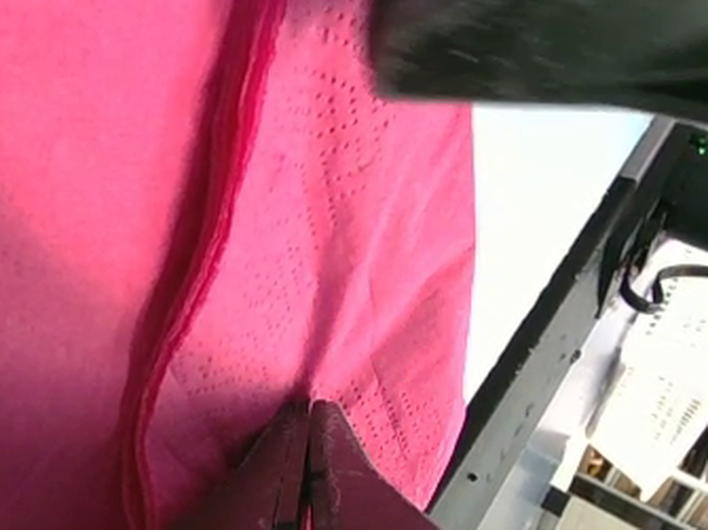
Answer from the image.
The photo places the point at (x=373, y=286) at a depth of 0.141 m.
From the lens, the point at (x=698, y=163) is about 0.491 m away.
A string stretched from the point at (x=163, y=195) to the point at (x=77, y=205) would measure 0.013 m.
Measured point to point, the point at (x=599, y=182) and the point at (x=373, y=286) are 0.237 m apart.
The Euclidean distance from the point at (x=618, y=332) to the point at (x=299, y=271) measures 0.738 m.
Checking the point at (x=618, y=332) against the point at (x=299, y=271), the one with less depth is the point at (x=299, y=271).
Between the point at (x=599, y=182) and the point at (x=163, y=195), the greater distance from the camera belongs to the point at (x=599, y=182).
